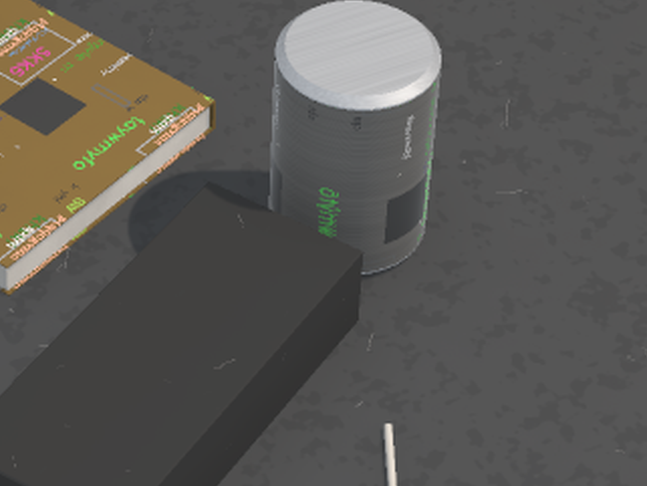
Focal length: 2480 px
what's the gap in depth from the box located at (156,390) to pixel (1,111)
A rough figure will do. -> 16 cm.
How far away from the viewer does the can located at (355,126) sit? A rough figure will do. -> 108 cm.
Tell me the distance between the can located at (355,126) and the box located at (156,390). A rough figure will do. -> 15 cm.
